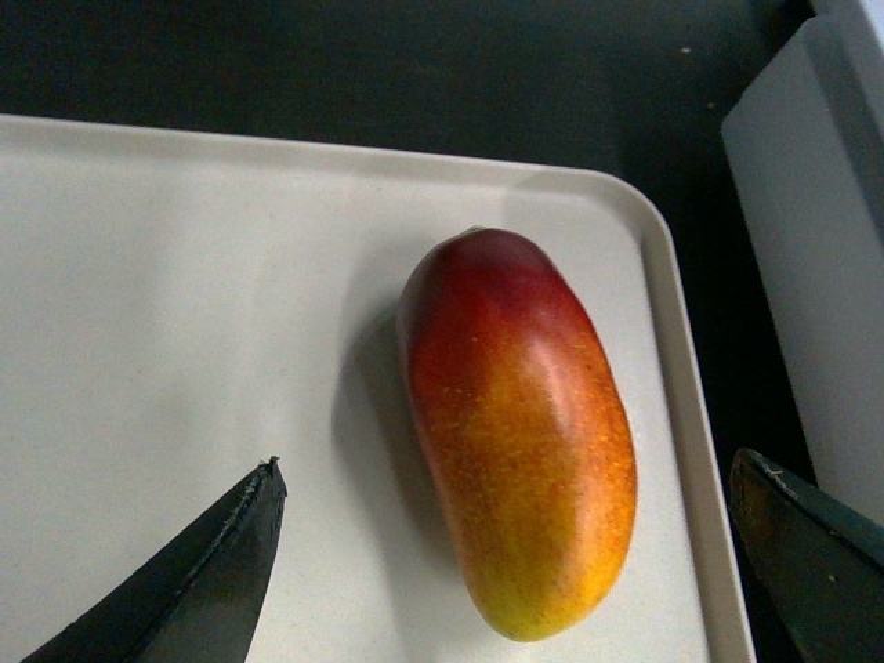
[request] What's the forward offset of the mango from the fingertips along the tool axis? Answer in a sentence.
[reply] The forward offset of the mango from the gripper's fingertips along the gripper's axis is 29 mm.
